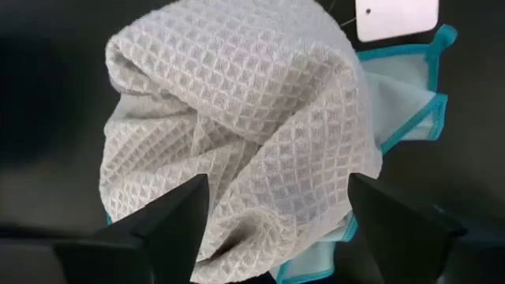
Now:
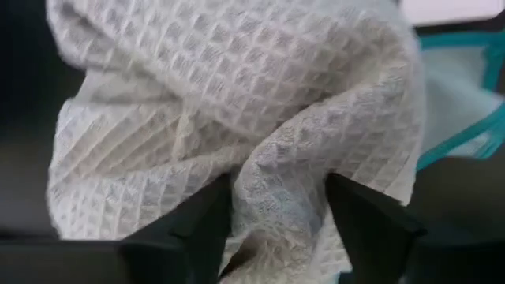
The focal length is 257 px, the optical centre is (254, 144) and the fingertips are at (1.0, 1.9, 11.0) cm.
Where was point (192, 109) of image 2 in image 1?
[203, 119]
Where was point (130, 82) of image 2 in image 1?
[158, 102]
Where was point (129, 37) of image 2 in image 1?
[159, 72]
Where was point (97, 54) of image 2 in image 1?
[137, 84]
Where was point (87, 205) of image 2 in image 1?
[129, 192]
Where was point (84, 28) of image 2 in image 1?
[128, 68]
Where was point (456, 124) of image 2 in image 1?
[404, 114]
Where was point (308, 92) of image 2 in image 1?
[286, 101]
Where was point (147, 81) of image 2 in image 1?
[171, 101]
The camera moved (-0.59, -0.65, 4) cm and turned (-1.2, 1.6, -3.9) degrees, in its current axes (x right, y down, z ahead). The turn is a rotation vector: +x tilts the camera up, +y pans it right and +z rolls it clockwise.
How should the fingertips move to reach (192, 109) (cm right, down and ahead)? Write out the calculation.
Same point in image 1: (203, 119)
Lens distortion: small
Corrected for the turn = (203, 119) rotated by (1.2, -1.6, 3.9) degrees = (197, 110)
Shift in x = 197 - 192 = 5 px, too small to triangulate
Depth ≈ 10.1 cm
Right of the camera = (x - centre x) * depth / focal length = (192 - 254) * 10.1 / 257 = -2.4 cm
Down from the camera = (y - centre y) * depth / focal length = (109 - 144) * 10.1 / 257 = -1.4 cm
Offset = (right, down, depth) - fingertips = (-2.4, -1.4, 10.1) - (1.0, 1.9, 11.0) = (-3.4, -3.3, -0.9) cm
Would closing now pinch that exact spot? no
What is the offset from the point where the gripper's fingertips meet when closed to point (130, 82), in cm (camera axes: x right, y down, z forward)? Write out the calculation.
Same point in image 1: (158, 102)
Lens distortion: small
Corrected for the turn = (158, 102) rotated by (1.2, -1.6, 3.9) degrees = (153, 89)
Shift in x = 153 - 130 = 23 px
Pixels from centre = 153 - 254 = -101 px
Depth = (focal length * move right - pixels from centre * move ahead) / shift = (257 * (-0.59) - (-101) * 4) / 23 = (-151.63 - (-404)) / 23 = 252.37 / 23 = 11.0 cm
Right of the camera = (x - centre x) * depth / focal length = (130 - 254) * 11.0 / 257 = -5.3 cm
Down from the camera = (y - centre y) * depth / focal length = (82 - 144) * 11.0 / 257 = -2.7 cm
Offset = (right, down, depth) - fingertips = (-5.3, -2.7, 11.0) - (1.0, 1.9, 11.0) = (-6.3, -4.6, 0.0) cm
Would closing now pinch that exact spot? no
